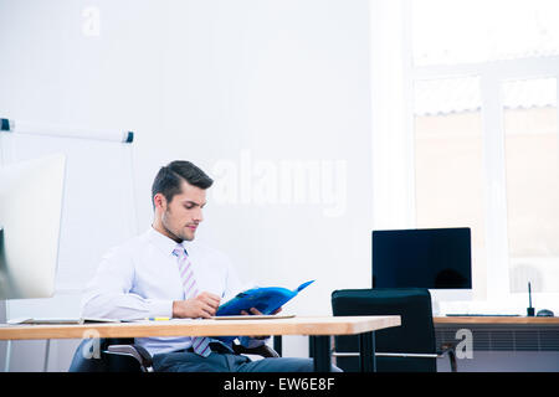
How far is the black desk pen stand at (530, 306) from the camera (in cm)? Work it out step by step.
Edges: (530, 282), (530, 316)
Physical size ≈ 17.7 cm
Apparent size = 316 - 282 = 34 px
Focal length ≈ 700 px
Distance = focal length × physical size / apparent size = 700 × 17.7 / 34 = 364.4 cm
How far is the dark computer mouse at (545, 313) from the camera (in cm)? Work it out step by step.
Edges: (536, 313), (554, 313)
Physical size ≈ 9.0 cm
Apparent size = 554 - 536 = 18 px
Distance = focal length × physical size / apparent size = 700 × 9.0 / 18 = 350.0 cm
